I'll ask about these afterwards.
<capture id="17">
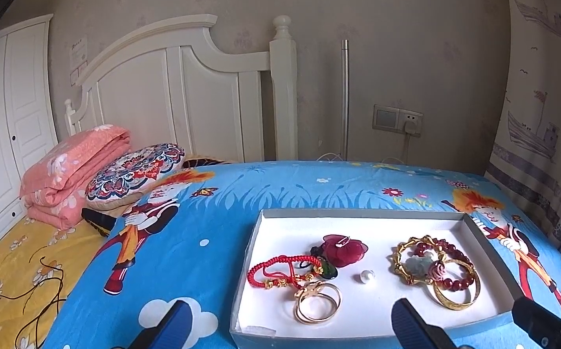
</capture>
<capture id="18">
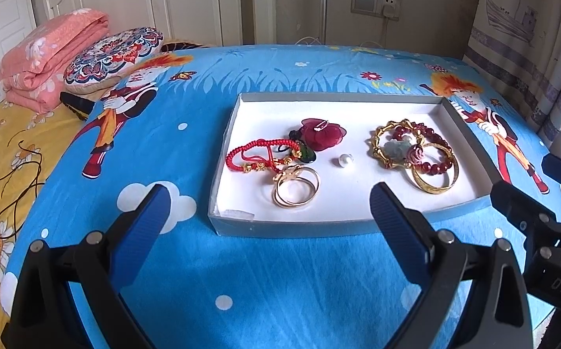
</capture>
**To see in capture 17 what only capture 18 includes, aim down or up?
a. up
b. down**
b

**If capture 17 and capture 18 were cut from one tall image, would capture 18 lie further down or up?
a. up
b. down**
b

